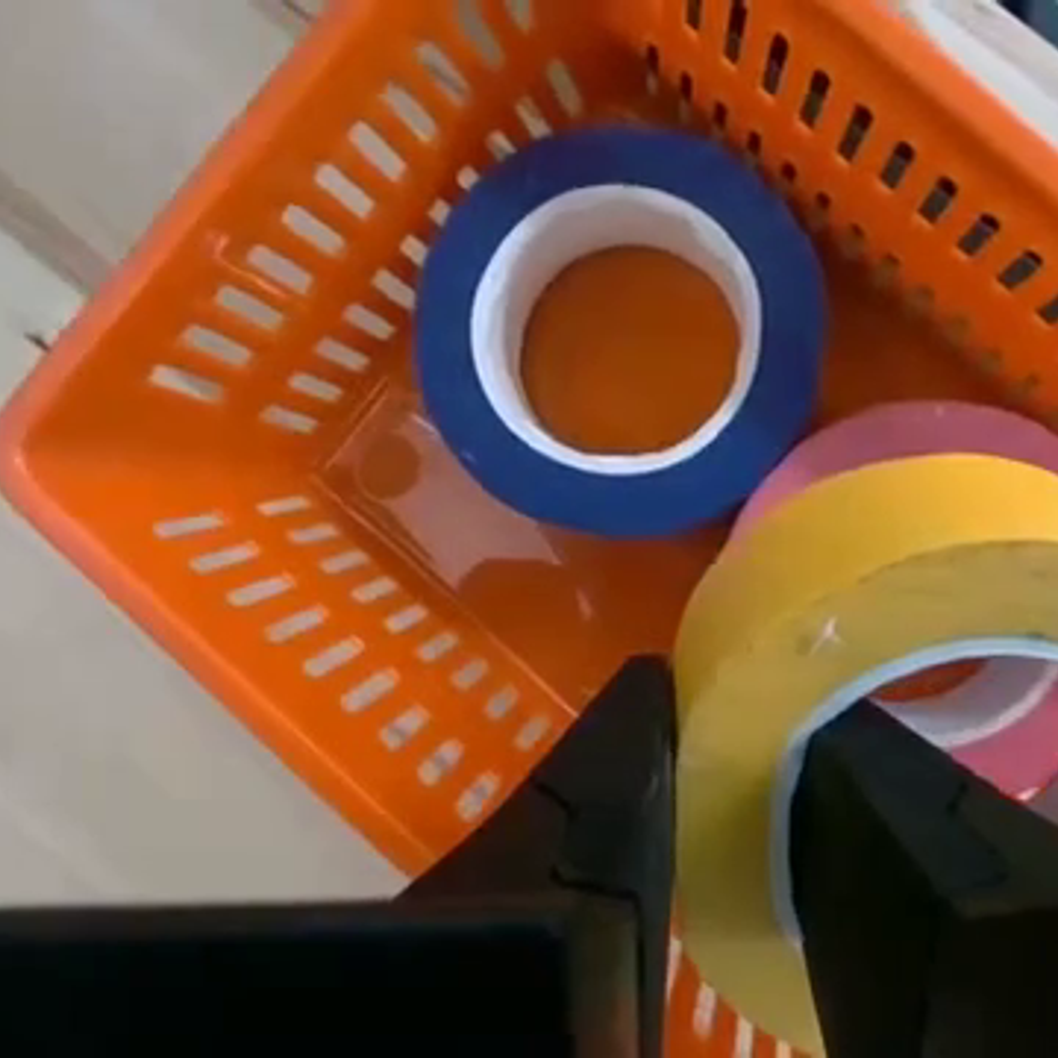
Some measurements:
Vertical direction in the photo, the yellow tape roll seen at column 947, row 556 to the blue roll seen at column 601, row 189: up.
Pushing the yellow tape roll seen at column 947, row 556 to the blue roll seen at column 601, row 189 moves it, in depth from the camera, farther
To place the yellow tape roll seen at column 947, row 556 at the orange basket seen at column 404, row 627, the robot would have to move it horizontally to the left in the image.
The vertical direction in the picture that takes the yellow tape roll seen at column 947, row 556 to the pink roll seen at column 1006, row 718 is down.
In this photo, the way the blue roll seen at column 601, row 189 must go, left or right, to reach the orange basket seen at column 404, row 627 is left.
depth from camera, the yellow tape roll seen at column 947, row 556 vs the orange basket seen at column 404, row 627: closer
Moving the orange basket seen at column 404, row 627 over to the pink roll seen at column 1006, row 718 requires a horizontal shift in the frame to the right.
